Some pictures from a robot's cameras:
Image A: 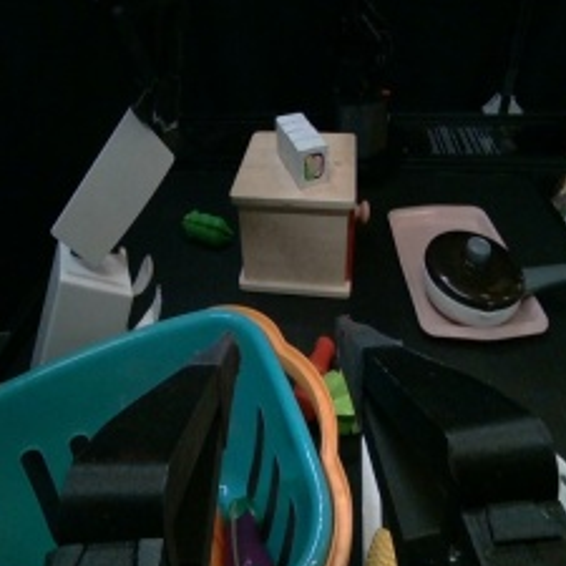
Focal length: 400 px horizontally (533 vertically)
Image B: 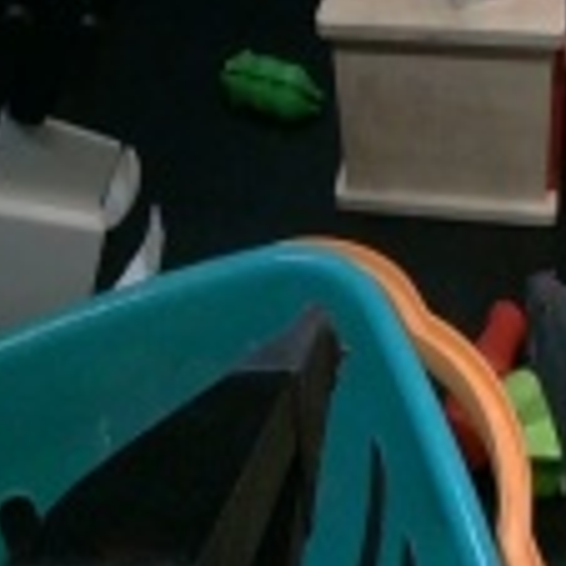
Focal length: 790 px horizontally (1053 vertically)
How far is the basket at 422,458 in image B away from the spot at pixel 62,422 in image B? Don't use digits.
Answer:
fifteen centimetres
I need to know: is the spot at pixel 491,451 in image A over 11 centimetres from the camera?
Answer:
nope
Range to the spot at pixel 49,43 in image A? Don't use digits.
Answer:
sixty-one centimetres
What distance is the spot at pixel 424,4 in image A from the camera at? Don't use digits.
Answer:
ninety-four centimetres
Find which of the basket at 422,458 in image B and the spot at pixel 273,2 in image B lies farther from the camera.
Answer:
the spot at pixel 273,2 in image B
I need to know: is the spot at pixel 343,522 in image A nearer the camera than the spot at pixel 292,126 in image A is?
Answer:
yep
